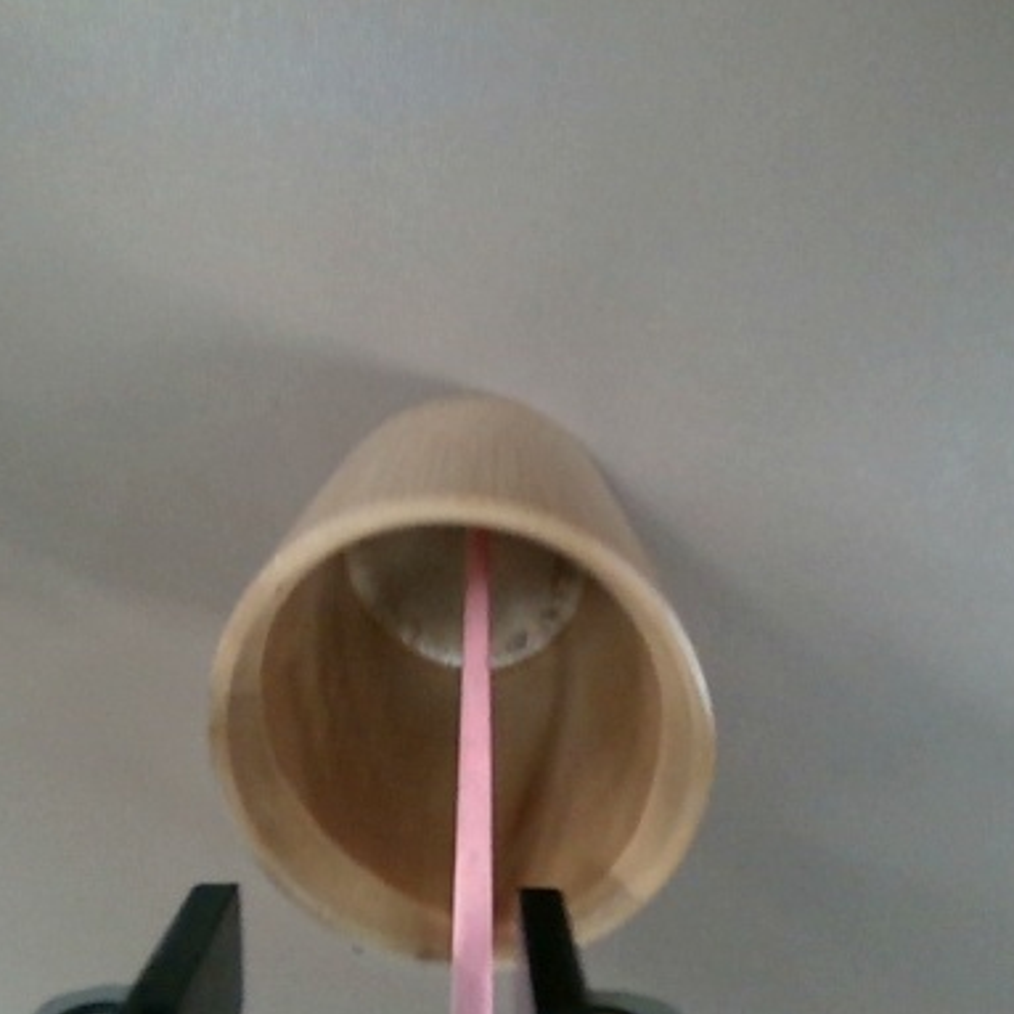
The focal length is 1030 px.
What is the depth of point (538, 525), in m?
0.151
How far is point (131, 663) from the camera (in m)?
0.298
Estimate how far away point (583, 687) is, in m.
0.240
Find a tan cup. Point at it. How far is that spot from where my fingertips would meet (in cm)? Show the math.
Where the fingertips would meet: pixel (384, 946), depth ≈ 16.4 cm
Tan cup: pixel (334, 676), depth ≈ 22.8 cm
Forward = object depth − fingertip depth = 22.8 − 16.4 = 6.4 cm
Right of the fingertips ≈ -1.5 cm
Down from the fingertips ≈ -3.7 cm
Straight-line distance = √(forward² + right² + down²) = √(6.4² + (-1.5)² + (-3.7)²) = 7.5 cm
